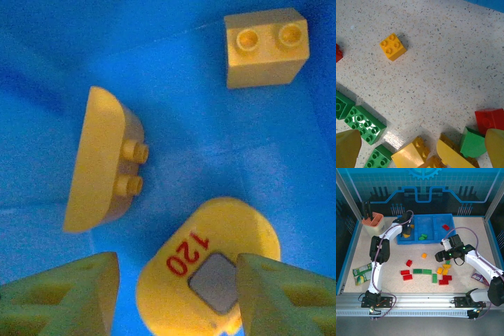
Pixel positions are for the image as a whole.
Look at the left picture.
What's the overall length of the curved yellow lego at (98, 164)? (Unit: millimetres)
51
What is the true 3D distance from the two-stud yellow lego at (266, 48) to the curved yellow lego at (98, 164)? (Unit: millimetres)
84
